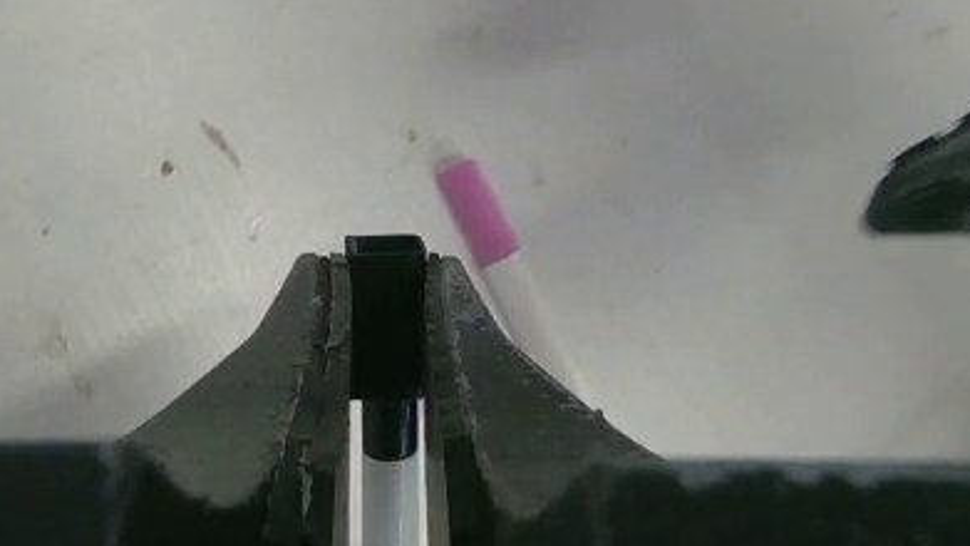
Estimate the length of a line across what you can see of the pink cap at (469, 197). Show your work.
True size ~ 3.2 cm
Endpoints: (451, 161), (500, 259)
Size in pixels = sqrt((500 - 451)**2 + (259 - 161)**2) = 110 px
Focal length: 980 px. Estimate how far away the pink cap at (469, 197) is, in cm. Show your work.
Depth = focal length * true size / size in pixels = 980 * 3.2 / 110 = 28.5 cm
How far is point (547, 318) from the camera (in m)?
0.29
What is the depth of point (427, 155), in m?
0.29
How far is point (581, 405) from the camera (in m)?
0.09
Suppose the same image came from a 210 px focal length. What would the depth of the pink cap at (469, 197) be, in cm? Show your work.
Depth = focal length * true size / size in pixels = 210 * 3.2 / 110 = 6.1 cm
